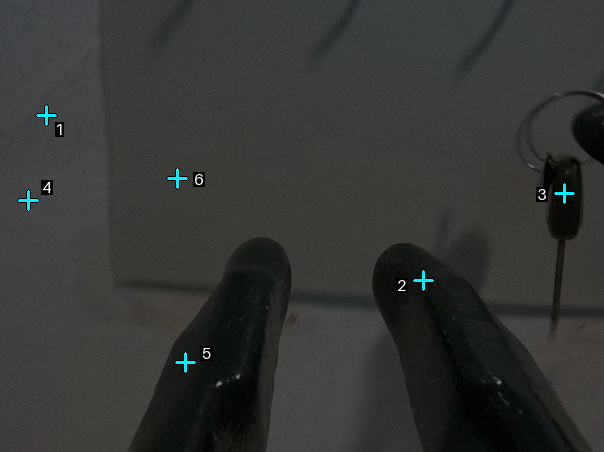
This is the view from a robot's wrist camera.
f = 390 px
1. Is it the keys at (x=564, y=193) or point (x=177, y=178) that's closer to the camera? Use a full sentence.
Looking at the keys at (x=564, y=193) and point (x=177, y=178), the camera sits closer to the keys at (x=564, y=193).
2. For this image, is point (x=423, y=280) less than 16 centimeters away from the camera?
yes
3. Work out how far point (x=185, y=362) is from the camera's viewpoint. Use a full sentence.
Measured from the camera, point (x=185, y=362) is 5.9 centimeters away.
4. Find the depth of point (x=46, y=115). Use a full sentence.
Point (x=46, y=115) is at a depth of 16.4 centimeters.
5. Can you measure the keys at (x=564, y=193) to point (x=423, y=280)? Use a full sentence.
Measured point to point, the keys at (x=564, y=193) and point (x=423, y=280) are 10.5 centimeters apart.
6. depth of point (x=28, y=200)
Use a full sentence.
The distance from the camera to point (x=28, y=200) is 17.7 centimeters.
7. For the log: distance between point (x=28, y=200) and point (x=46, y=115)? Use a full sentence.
As the crow flies, point (x=28, y=200) to point (x=46, y=115) is 4.1 centimeters.
